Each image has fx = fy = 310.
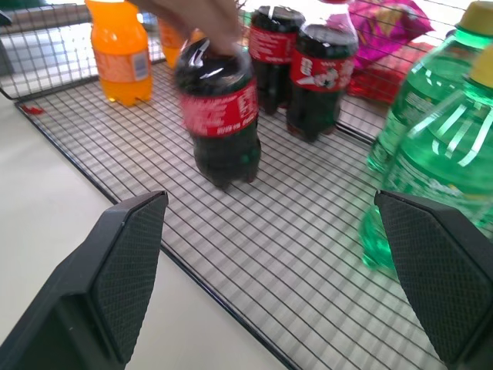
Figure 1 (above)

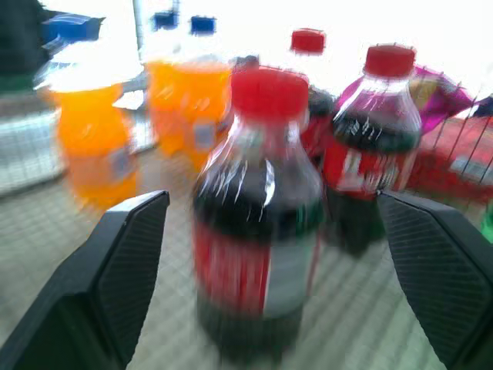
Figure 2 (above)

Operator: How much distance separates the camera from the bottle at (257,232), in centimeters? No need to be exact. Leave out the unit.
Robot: 13
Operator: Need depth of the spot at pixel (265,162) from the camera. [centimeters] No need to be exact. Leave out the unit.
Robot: 14
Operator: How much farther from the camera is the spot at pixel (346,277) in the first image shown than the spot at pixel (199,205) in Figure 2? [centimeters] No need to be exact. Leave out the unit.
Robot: 9
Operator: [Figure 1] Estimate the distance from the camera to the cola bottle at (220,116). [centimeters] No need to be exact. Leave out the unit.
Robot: 23
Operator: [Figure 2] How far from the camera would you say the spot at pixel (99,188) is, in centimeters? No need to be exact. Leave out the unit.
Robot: 27
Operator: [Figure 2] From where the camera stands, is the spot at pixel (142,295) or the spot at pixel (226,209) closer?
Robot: spot at pixel (142,295)
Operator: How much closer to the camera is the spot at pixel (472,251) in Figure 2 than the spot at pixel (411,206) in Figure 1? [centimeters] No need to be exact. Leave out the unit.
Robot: 2
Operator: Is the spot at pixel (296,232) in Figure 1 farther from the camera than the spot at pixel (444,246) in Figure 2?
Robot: yes
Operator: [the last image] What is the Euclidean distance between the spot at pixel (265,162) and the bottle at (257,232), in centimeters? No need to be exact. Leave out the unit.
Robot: 3
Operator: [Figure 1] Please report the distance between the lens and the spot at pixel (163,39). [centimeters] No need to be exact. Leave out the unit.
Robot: 44
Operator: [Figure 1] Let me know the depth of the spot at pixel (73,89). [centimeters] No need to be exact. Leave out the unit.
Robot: 41
